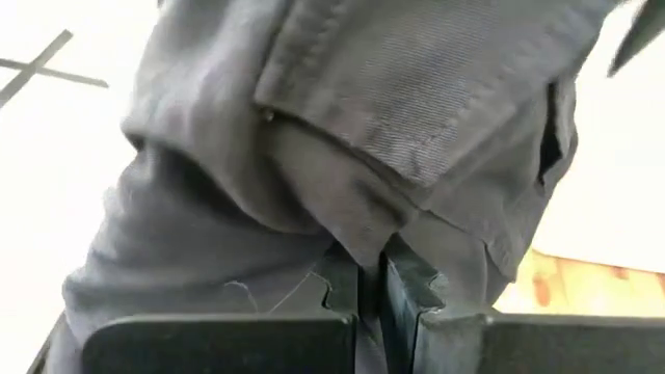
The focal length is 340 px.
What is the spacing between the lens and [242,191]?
9.0 cm

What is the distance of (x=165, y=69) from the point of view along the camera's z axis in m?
0.099

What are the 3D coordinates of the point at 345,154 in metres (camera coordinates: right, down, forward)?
(0.003, -0.009, 0.082)

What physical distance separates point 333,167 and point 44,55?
235.1 cm

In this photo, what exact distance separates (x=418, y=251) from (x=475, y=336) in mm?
62

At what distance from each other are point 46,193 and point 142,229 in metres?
1.647

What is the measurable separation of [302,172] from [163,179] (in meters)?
0.045

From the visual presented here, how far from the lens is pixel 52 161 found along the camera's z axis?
141.5cm

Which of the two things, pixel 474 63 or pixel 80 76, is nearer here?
pixel 474 63

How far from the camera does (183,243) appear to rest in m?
0.108

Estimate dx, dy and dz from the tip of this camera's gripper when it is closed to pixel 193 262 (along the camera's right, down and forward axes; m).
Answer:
(-0.057, 0.005, 0.002)

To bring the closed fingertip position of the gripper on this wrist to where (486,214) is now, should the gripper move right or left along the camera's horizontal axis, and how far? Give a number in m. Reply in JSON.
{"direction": "right", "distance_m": 0.042}

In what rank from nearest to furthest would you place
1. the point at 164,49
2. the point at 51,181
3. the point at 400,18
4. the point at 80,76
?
the point at 400,18, the point at 164,49, the point at 51,181, the point at 80,76

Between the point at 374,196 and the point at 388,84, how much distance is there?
0.088ft

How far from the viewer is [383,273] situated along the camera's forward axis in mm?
82

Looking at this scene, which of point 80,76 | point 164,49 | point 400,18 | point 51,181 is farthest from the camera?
point 80,76

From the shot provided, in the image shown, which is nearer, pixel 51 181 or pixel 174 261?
pixel 174 261

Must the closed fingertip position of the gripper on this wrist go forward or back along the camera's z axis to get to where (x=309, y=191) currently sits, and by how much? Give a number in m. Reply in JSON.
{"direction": "back", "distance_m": 0.024}

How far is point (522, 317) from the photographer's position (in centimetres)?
3.7

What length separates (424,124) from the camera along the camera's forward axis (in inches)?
3.09

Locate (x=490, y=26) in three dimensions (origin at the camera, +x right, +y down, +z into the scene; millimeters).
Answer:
(36, -38, 77)

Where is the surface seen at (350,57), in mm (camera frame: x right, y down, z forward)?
(4, -31, 79)

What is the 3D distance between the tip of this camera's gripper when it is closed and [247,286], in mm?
42

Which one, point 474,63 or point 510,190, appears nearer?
point 474,63

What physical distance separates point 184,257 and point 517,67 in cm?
11.1

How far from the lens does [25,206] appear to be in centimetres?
130.0

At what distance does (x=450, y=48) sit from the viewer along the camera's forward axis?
0.250ft
